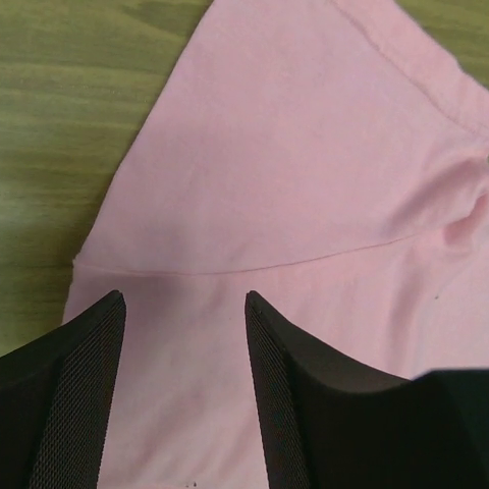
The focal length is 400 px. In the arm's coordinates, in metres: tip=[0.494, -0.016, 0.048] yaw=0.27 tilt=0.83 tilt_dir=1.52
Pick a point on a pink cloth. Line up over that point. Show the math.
Pink cloth: pixel (306, 167)
Going straight down, the gripper lands at: (163, 278)
Gap right in the picture ≈ 0.072 m
Gap up in the picture ≈ 0.051 m
Picture right, in the arm's axes = (cos(yaw), sin(yaw)) = (cos(0.27), sin(0.27)) = (0.964, 0.267)
Picture up, in the arm's axes = (-sin(yaw), cos(yaw)) = (-0.267, 0.964)
Move = gap right × picture right + gap up × picture up = 0.072 × (0.964, 0.267) + 0.051 × (-0.267, 0.964) = (0.056, 0.068) m
Goal = tip + move = (0.494, -0.016) + (0.056, 0.068) = (0.550, 0.052) m
Distance to move = √(0.056² + 0.068²) = 0.088 m
Lined up to begin with (within 0.02 m)? 0.088 ≥ 0.02, so no
